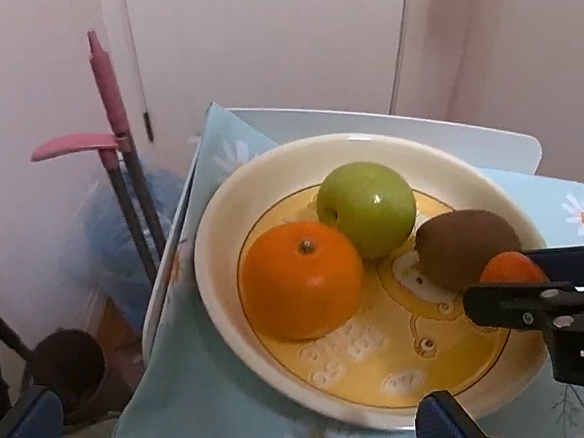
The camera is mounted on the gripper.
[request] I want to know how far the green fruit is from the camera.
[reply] About 7.9 inches.
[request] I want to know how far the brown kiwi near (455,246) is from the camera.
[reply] About 7.8 inches.
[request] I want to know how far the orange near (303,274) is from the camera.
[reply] About 7.0 inches.
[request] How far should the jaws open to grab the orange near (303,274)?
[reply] About 2.2 inches.
